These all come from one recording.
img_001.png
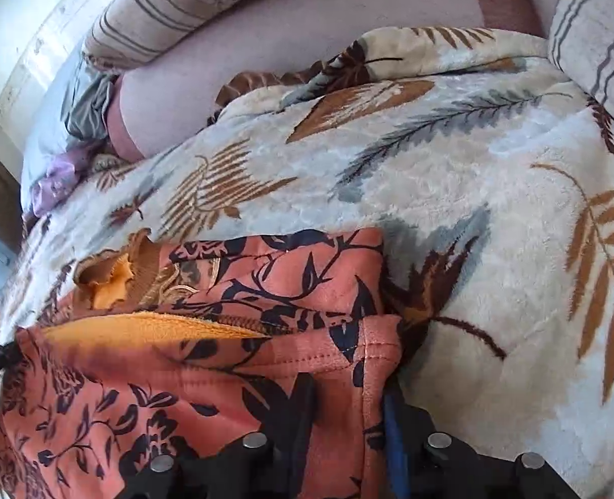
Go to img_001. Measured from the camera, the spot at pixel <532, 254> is 12.8 centimetres away.
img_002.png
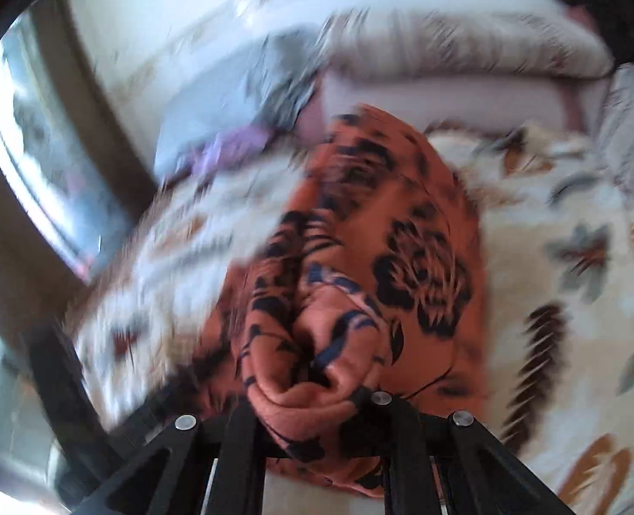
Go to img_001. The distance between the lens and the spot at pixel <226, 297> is 17.4 centimetres.
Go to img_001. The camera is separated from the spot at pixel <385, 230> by 18.6 centimetres.
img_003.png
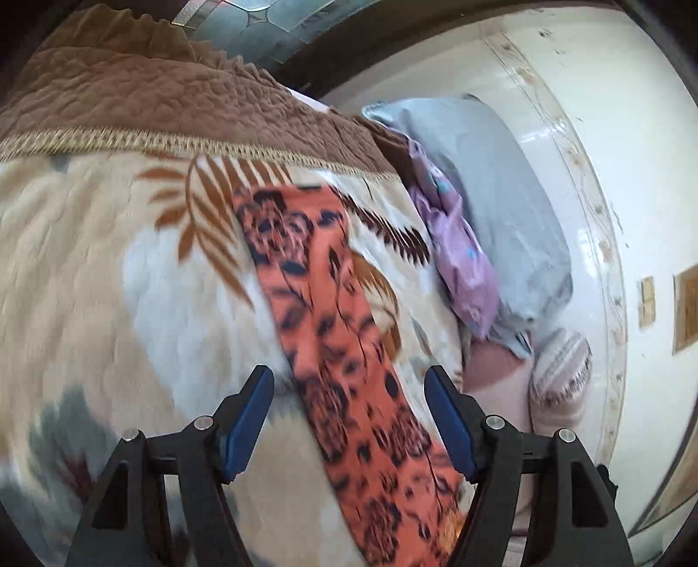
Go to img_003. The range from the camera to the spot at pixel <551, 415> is 43.1 centimetres.
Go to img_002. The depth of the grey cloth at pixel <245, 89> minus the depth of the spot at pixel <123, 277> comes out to 12.0 centimetres.
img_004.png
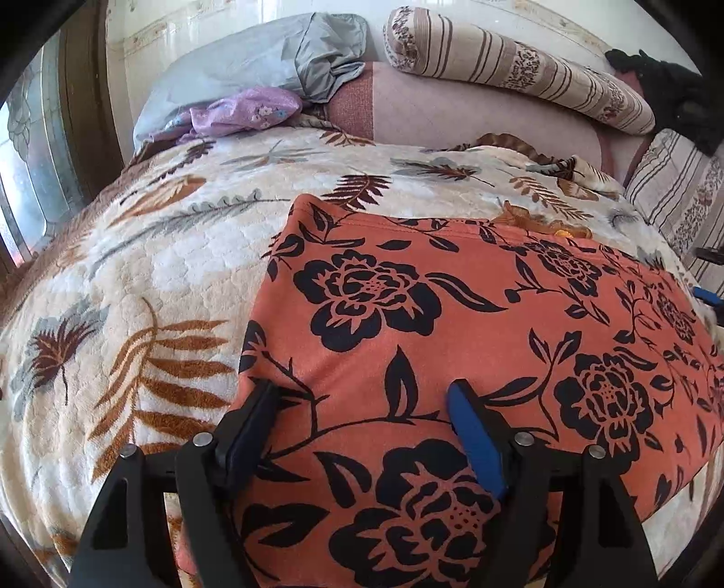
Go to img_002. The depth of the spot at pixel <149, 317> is 35.8 centimetres.
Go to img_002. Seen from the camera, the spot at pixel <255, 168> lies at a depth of 61.9 centimetres.
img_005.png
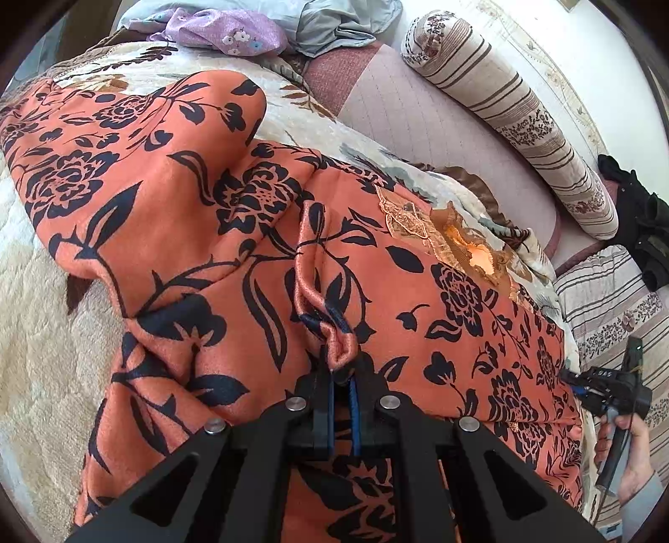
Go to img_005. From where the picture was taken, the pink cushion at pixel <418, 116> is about 39.5 centimetres away.
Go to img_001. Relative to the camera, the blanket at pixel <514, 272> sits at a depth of 12.8 centimetres.
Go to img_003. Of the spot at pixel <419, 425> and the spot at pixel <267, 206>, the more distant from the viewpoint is the spot at pixel <419, 425>.
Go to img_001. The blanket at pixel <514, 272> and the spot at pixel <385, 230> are 8.2 centimetres apart.
